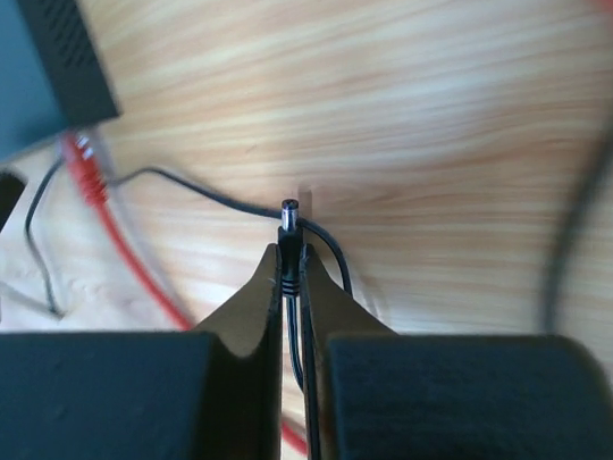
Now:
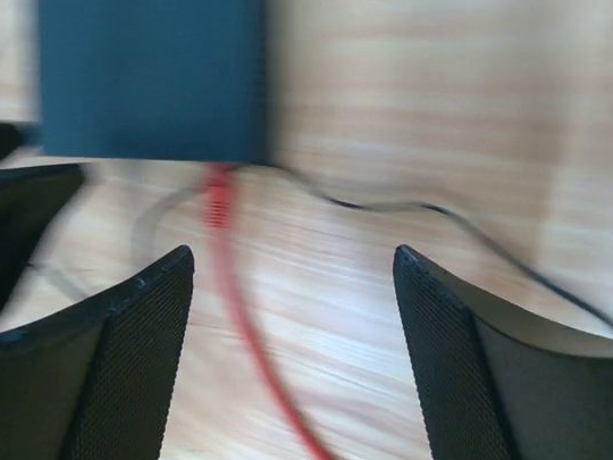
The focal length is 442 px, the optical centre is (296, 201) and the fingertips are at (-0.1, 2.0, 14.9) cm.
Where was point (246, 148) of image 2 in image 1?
[57, 112]
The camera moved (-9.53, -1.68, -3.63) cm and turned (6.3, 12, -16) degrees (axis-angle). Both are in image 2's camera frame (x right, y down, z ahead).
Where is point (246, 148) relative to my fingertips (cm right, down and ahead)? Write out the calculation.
Same point in image 1: (57, 112)
Lens distortion: small
With the camera's turn undone = (57, 112) rotated by (-6.3, -12, 16) degrees = (-37, 69)
Shift in x = -37 - 246 = -283 px
Pixels from centre = -37 - 296 = -333 px
Depth = (focal length * move right - pixels from centre * move ahead) / shift = (442 * (-9.53) - (-333) * (-3.63)) / (-283) = (-4212.26 - 1208.79) / (-283) = -5421.05 / (-283) = 19.2 cm
Right of the camera = (x - centre x) * depth / focal length = (246 - 296) * 19.2 / 442 = -2.2 cm
Down from the camera = (y - centre y) * depth / focal length = (148 - 201) * 19.2 / 442 = -2.3 cm
Offset = (right, down, depth) - fingertips = (-2.2, -2.3, 19.2) - (-0.1, 2.0, 14.9) = (-2.1, -4.3, 4.3) cm
If I closed now, would that point be between the fingertips? no
